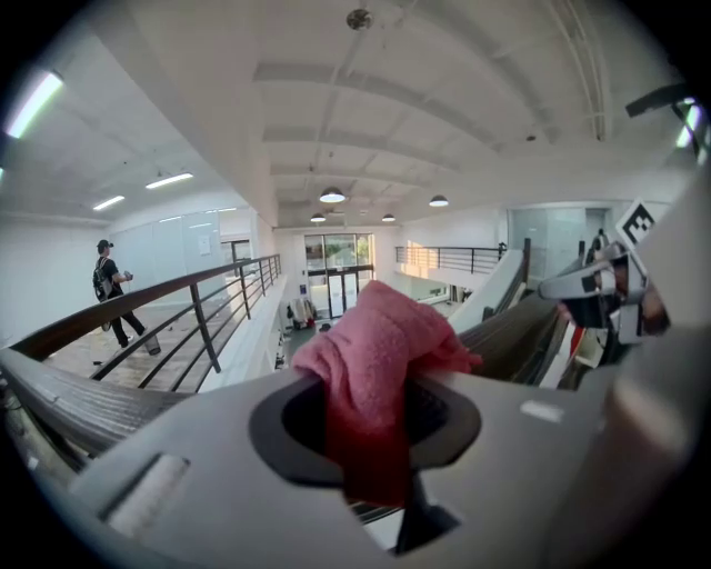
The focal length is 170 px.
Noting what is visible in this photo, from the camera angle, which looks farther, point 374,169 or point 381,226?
point 381,226

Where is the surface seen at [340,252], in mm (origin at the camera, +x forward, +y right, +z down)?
(7965, -801, -1123)

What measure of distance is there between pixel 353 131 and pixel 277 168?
2.321m

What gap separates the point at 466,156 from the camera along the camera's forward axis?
3.678 m

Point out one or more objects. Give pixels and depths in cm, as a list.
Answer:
- ceiling (444,133): 287.3 cm

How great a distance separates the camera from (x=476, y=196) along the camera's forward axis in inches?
156.91

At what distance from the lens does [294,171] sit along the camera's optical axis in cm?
408.9

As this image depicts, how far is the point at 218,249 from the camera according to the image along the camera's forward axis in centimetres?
341.7

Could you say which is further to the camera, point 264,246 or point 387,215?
point 387,215

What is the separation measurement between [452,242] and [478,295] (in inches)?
141.23

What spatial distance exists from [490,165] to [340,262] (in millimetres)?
6906

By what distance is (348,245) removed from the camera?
805.7 centimetres

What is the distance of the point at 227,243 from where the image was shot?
5942 millimetres

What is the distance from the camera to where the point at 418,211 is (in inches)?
249.80

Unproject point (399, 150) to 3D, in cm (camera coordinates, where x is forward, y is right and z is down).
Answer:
(354.9, 106.1, -315.4)

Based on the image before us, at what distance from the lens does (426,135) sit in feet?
9.887

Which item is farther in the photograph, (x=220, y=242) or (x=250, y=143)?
(x=220, y=242)

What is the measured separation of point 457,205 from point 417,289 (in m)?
5.885
